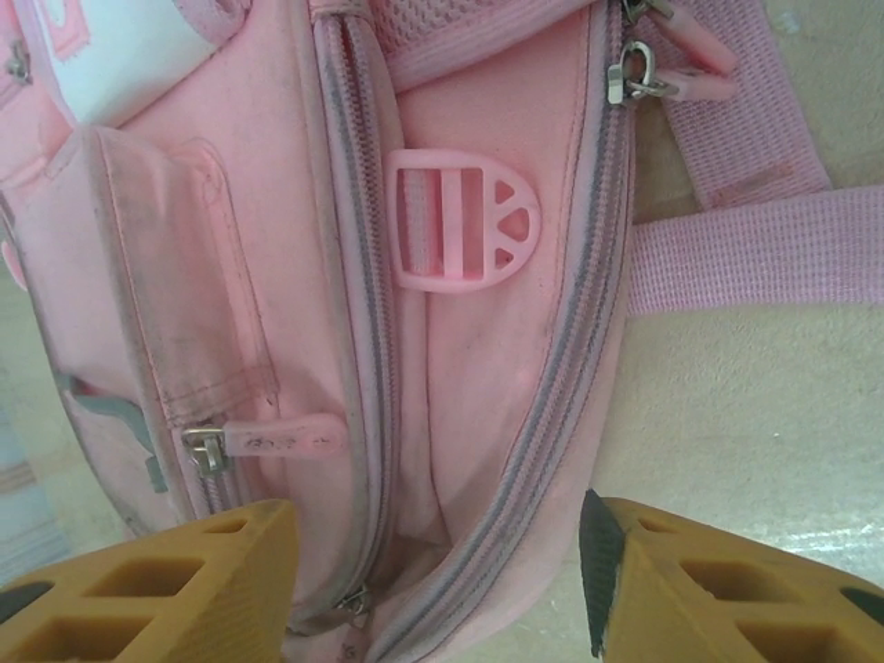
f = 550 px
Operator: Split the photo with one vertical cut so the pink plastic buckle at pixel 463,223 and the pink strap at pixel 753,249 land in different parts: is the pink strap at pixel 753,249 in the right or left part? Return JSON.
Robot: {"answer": "right"}
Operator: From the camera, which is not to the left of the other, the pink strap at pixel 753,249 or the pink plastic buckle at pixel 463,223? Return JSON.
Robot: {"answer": "the pink strap"}
